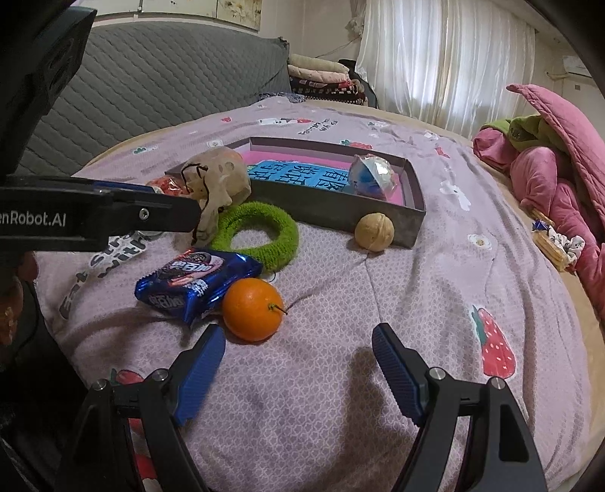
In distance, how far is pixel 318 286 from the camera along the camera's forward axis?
16.4cm

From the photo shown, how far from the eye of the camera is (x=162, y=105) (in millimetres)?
628

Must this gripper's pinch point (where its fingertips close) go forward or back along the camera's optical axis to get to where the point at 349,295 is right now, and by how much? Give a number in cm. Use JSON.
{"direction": "forward", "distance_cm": 2.9}

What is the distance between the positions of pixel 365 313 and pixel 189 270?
4.63 inches

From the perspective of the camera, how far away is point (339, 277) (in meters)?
0.17

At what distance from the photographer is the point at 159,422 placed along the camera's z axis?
0.05 metres

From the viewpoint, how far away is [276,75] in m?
1.28

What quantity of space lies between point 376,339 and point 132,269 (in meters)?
0.20

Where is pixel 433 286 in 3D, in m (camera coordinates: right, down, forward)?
(0.102, 0.016, 0.156)

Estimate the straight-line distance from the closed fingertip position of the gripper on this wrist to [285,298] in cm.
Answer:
3.3

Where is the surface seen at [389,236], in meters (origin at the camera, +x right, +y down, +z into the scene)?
(0.072, -0.023, 0.177)

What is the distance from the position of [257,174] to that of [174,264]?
0.685 ft

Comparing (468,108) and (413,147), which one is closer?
(413,147)

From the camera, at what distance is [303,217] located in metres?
0.22

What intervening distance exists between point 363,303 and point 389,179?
0.463ft

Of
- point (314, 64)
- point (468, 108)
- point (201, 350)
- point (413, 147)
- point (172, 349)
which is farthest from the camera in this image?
point (468, 108)

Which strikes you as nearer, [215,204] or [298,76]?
[215,204]

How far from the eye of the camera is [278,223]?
0.626ft

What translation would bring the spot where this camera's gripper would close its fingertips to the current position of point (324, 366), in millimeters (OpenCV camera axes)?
(12, 19, -11)

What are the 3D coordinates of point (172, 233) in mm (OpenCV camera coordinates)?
(-129, -32, 208)

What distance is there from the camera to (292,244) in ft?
0.58

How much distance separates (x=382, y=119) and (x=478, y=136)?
1.445ft

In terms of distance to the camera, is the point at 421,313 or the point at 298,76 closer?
the point at 421,313

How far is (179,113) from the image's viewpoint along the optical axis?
2.383 feet

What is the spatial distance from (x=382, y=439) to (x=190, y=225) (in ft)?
0.49

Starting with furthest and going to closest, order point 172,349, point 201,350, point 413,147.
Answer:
point 413,147 → point 172,349 → point 201,350

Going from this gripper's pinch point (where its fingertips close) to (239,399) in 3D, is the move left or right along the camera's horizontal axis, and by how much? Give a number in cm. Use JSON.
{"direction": "left", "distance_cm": 3.3}
